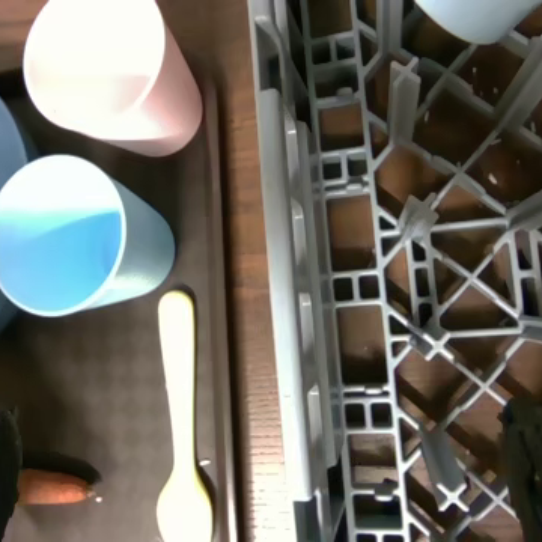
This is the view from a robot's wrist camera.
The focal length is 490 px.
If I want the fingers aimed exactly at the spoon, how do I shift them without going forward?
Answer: left 3.8 centimetres / down 18.0 centimetres
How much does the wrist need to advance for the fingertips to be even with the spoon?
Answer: 12.6 centimetres
